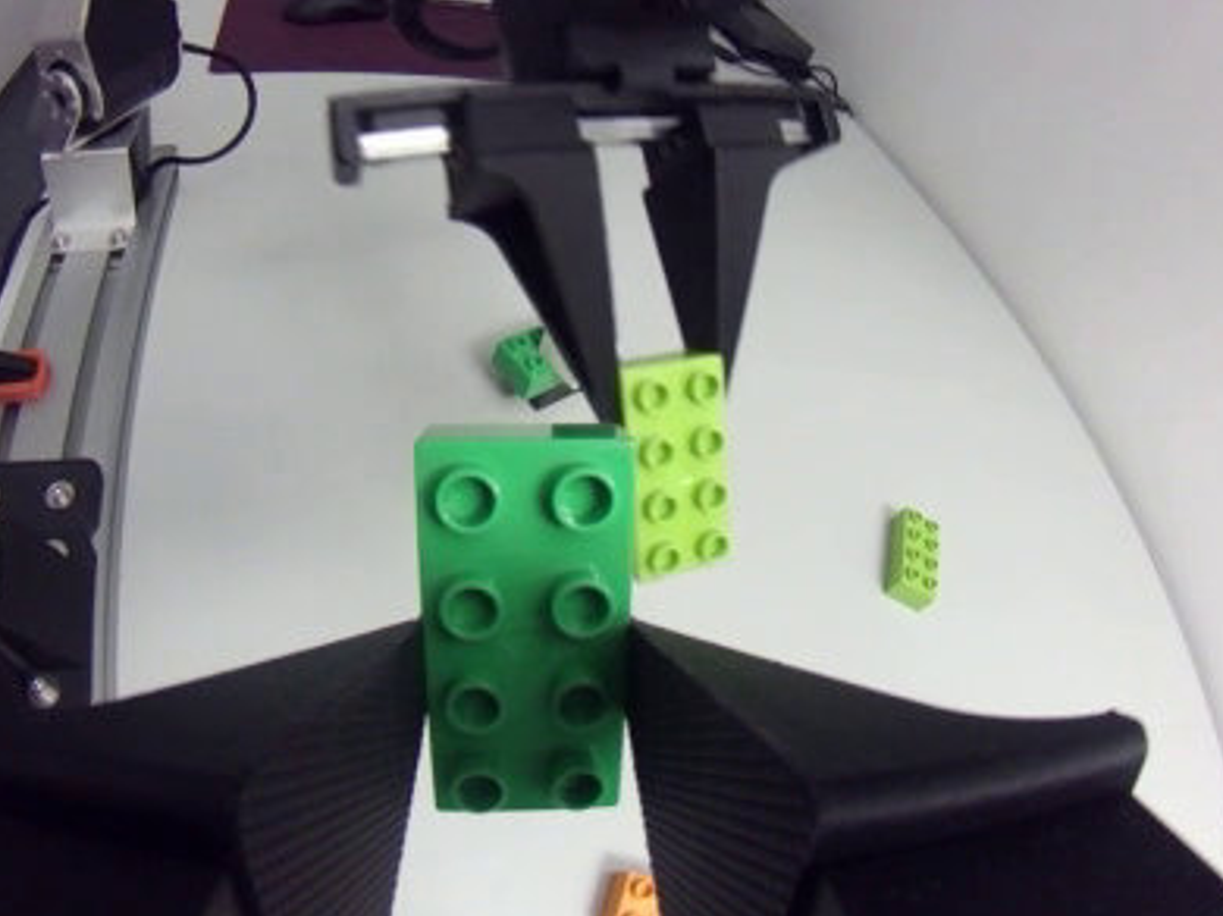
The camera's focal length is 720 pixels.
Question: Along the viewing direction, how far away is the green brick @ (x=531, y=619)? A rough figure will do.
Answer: approximately 10cm

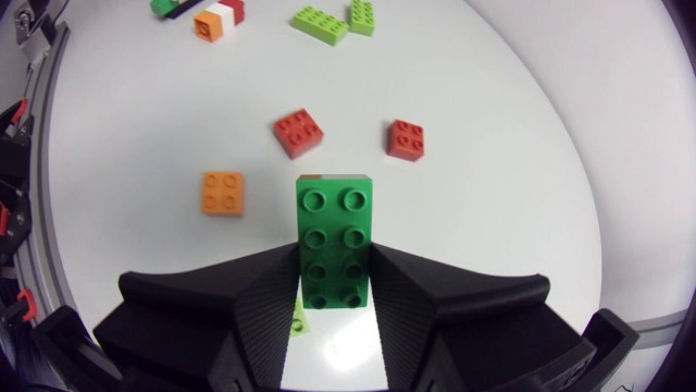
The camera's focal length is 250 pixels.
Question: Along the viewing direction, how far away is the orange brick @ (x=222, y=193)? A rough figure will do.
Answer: approximately 17cm

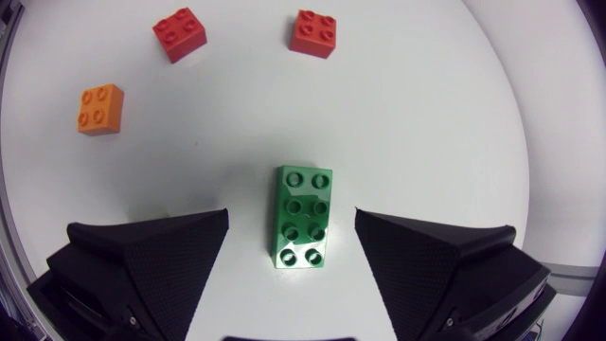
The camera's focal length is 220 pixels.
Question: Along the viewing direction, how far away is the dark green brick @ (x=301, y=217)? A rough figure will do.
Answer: approximately 12cm

